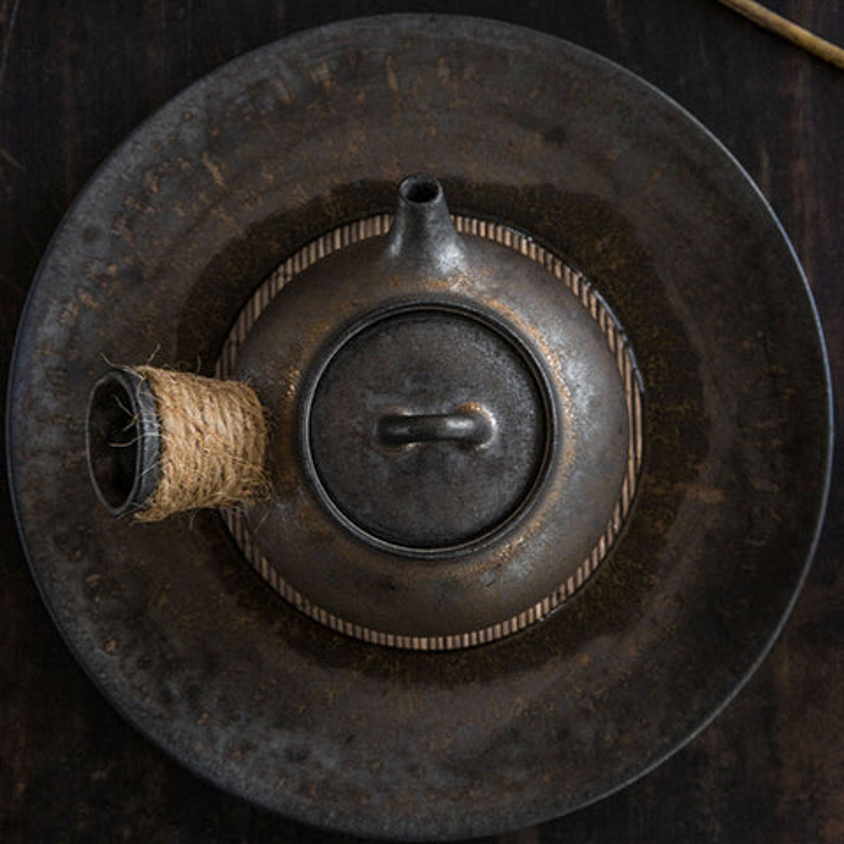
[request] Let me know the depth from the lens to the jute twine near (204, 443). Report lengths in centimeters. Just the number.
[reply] 41.8
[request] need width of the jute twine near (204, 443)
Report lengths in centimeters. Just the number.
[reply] 3.7
